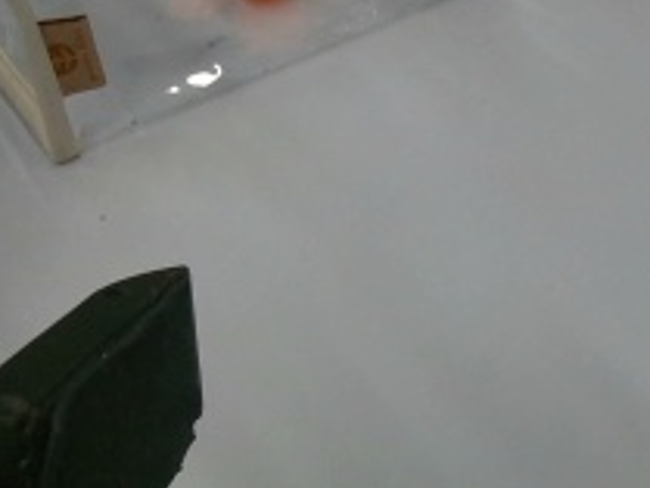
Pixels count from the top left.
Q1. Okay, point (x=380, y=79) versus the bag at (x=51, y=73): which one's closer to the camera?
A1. The bag at (x=51, y=73) is closest.

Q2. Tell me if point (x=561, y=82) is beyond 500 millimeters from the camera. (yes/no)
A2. No.

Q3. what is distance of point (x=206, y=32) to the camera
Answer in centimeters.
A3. Close to 34.7 centimeters.

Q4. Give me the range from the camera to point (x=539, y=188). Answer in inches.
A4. 10.6 inches or so.

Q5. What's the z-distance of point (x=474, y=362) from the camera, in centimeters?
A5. Roughly 22.1 centimeters.

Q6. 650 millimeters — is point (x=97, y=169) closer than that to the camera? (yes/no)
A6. Yes.

